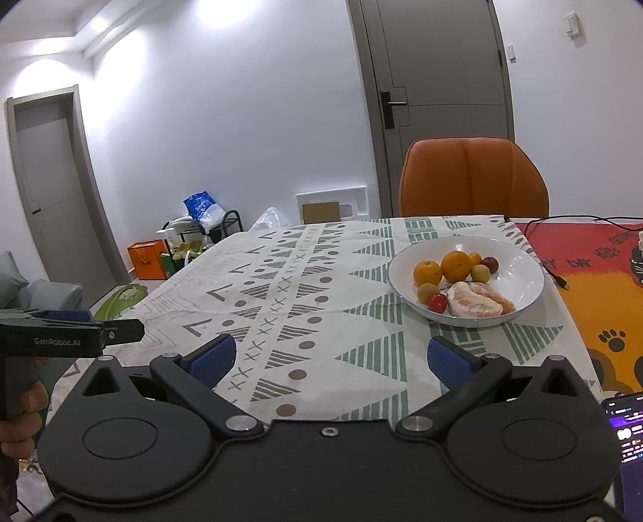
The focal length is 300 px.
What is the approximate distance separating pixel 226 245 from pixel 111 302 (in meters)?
2.273

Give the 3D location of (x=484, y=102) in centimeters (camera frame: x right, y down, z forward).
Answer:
(91.1, -96.2, 141.6)

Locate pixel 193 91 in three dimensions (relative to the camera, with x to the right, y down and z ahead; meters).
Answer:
(-0.978, -1.244, 1.729)

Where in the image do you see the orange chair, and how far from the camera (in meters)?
(474, 176), 0.822 meters

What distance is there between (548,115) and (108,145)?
3276 mm

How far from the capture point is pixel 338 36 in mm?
1417

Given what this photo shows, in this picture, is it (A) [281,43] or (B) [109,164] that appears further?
(B) [109,164]

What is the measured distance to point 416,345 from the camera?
0.303m

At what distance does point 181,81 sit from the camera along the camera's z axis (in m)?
1.702

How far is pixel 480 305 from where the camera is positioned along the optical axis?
291 mm

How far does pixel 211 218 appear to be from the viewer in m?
1.961

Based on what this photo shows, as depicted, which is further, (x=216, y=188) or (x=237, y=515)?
(x=216, y=188)

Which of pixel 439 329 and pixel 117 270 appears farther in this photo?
pixel 117 270

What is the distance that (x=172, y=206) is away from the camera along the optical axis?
2.199 meters

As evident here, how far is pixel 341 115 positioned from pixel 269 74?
0.549 m

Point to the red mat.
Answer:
(594, 257)

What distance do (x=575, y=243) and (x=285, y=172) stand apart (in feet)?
5.733

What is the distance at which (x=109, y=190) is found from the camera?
2.212 m

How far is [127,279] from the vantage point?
2.455 meters
